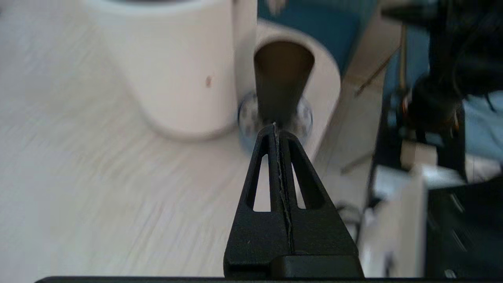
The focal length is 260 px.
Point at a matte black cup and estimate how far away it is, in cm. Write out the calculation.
Location: (283, 58)
Edges: (262, 119), (290, 41)
Apparent span = sqrt((290 - 262)**2 + (119 - 41)**2) = 83 px
True span ~ 11.7 cm
Depth = focal length * true span / apparent span = 260 * 11.7 / 83 = 36.7 cm
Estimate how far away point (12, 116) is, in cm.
47.2
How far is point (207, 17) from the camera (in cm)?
26.3
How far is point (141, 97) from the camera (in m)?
0.373
